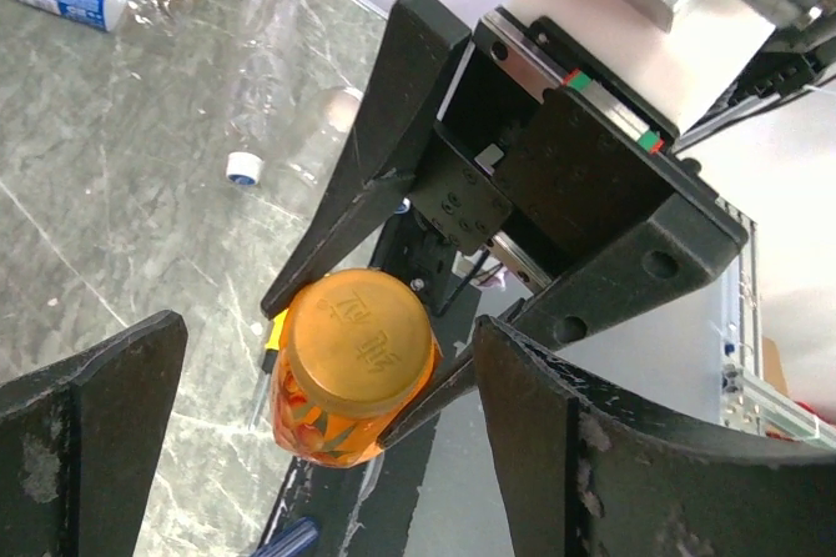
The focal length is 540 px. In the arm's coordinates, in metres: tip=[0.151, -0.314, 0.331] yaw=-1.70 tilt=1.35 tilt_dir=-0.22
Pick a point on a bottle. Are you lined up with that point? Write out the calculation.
Bottle: at (359, 350)
Where the gripper would land if lowered straight down: (327, 323)
Offset right in the image ~ 0.007 m
Offset up in the image ~ -0.008 m
Image right, in the arm's axes = (cos(yaw), sin(yaw)) = (cos(-1.70), sin(-1.70)) = (-0.129, -0.992)
Image up, in the arm's axes = (-sin(yaw), cos(yaw)) = (0.992, -0.129)
Move = offset right * image right + offset up * image up = 0.007 * (-0.129, -0.992) + (-0.008) * (0.992, -0.129) = (-0.009, -0.006) m
New position = tip + move = (0.151, -0.314) + (-0.009, -0.006) = (0.142, -0.320) m
Length of the move = sqrt((-0.009)**2 + (-0.006)**2) = 0.011 m
Lined up (within 0.02 m)? 0.011 < 0.02, so yes
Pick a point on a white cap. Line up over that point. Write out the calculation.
White cap: at (242, 162)
Where the gripper would land if lowered straight down: (327, 323)
Offset right in the image ~ 0.018 m (measured parallel to the ground, though from here the point appears left of the landing spot)
Offset up in the image ~ 0.236 m
Image right, in the arm's axes = (cos(yaw), sin(yaw)) = (cos(-1.70), sin(-1.70)) = (-0.129, -0.992)
Image up, in the arm's axes = (-sin(yaw), cos(yaw)) = (0.992, -0.129)
Move = offset right * image right + offset up * image up = 0.018 * (-0.129, -0.992) + 0.236 * (0.992, -0.129) = (0.232, -0.048) m
New position = tip + move = (0.151, -0.314) + (0.232, -0.048) = (0.383, -0.362) m
Length of the move = sqrt(0.232**2 + (-0.048)**2) = 0.237 m
Lined up before moving (within 0.02 m)? 0.237 >= 0.02, so no
